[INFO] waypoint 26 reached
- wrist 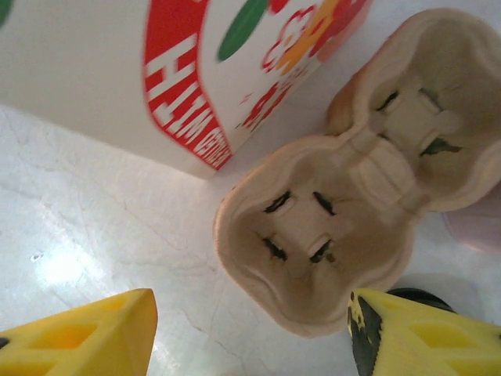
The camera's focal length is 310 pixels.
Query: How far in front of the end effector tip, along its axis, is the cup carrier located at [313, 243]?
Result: Estimated 11.2 centimeters.
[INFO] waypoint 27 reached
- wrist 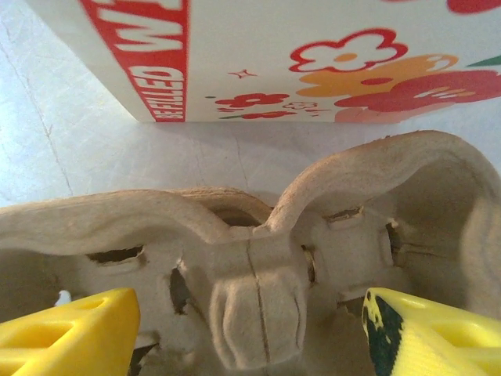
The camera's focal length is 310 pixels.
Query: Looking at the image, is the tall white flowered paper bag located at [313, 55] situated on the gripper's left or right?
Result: My answer: right.
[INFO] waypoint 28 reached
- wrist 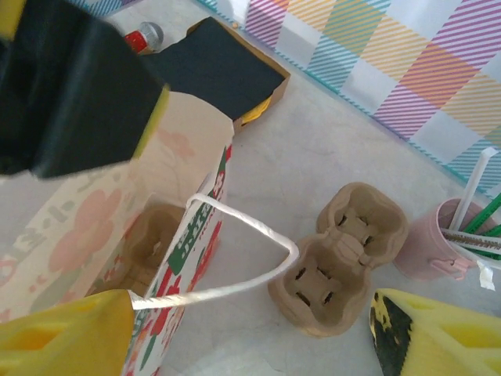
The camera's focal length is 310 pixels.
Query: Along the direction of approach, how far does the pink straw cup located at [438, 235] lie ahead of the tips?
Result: 25.9 centimeters or so.
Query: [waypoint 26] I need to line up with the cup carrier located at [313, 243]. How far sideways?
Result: Around 4.5 centimeters right.
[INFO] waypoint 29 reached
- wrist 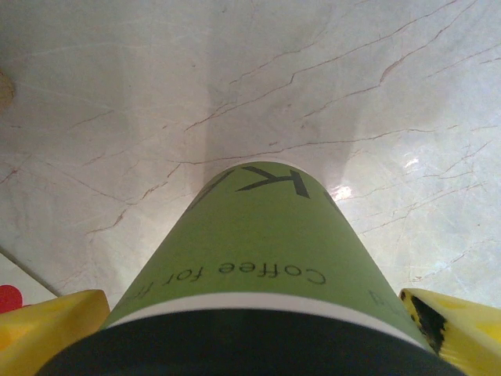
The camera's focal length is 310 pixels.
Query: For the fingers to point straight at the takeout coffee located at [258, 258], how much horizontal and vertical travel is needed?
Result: Just 0.1 centimeters right and 3.1 centimeters up.
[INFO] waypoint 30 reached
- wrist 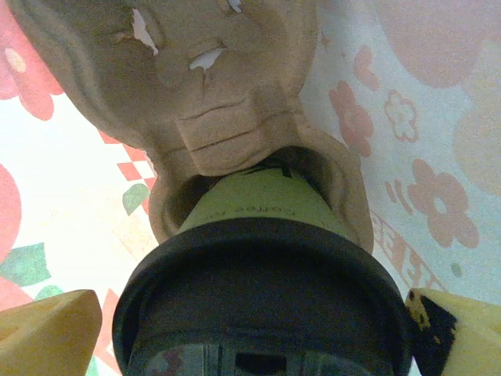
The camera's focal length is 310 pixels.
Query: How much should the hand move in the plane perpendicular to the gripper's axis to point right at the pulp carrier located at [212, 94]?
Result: The move is 1.7 centimeters left and 5.0 centimeters up.
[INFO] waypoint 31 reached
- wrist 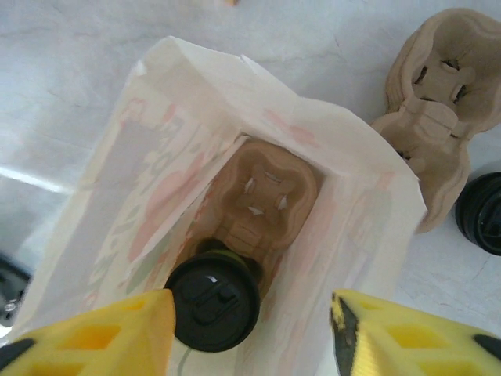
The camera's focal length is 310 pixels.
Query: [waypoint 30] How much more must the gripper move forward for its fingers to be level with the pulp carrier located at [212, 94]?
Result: About 7.5 centimeters along the axis.
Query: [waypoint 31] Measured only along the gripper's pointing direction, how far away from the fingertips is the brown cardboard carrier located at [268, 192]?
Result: 27.2 centimeters more.
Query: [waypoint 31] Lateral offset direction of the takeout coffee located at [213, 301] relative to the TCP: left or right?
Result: It's left for the takeout coffee located at [213, 301].
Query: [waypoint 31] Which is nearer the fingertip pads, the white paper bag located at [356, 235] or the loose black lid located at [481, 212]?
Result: Go with the white paper bag.
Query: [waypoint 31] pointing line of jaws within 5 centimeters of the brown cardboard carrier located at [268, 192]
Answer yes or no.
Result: no
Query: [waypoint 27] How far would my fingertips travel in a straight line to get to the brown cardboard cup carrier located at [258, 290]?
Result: It's 1.4 centimeters.
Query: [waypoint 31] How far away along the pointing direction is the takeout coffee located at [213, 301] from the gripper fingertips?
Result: 12.7 centimeters along the approach axis.
